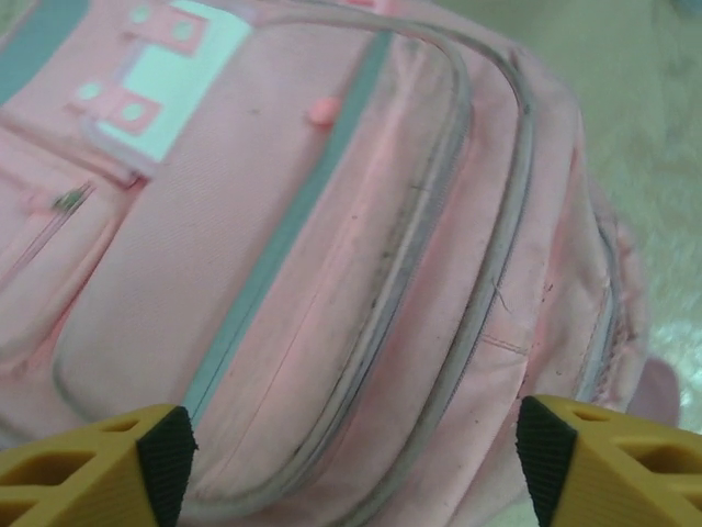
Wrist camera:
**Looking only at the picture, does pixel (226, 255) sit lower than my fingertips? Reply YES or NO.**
NO.

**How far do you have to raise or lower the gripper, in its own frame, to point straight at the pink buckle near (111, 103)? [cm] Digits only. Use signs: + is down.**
-4.7

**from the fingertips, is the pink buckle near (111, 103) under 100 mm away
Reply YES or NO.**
NO.

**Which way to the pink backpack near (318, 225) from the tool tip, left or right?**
left

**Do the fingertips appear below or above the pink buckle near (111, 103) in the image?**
Below.

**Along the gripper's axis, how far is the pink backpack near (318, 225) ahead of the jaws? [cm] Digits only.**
9.5

